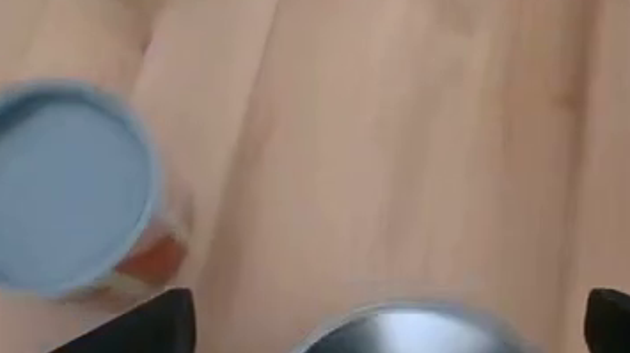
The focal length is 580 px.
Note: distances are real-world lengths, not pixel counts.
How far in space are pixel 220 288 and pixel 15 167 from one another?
0.079 metres

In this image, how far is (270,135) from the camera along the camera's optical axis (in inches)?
8.99

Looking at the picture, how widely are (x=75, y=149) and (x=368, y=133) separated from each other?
10.9cm

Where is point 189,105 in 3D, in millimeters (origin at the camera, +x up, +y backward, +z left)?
(28, -231, 49)

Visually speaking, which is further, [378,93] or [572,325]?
[378,93]

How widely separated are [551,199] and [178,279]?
148 millimetres

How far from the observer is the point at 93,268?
0.155 m

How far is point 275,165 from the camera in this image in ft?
0.737

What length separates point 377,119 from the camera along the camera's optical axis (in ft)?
0.762

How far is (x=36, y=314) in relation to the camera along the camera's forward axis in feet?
0.672

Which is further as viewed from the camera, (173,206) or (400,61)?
(400,61)

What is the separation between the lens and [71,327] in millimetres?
204

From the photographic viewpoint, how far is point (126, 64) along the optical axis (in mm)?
235

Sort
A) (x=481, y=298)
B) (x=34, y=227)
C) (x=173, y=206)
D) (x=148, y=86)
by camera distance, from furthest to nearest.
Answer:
(x=148, y=86)
(x=481, y=298)
(x=173, y=206)
(x=34, y=227)

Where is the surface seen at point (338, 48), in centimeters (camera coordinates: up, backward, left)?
(5.3, -24.1, -1.0)

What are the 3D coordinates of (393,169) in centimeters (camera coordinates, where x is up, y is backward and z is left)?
(0.3, -22.6, -3.1)

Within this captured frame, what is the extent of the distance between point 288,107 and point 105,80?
73 mm

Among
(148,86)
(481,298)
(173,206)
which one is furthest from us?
(148,86)

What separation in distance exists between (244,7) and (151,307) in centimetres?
17.8

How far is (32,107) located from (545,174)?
0.185 m

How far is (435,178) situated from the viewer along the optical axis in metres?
0.226

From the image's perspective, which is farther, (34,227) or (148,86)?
(148,86)

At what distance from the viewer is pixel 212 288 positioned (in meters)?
0.210
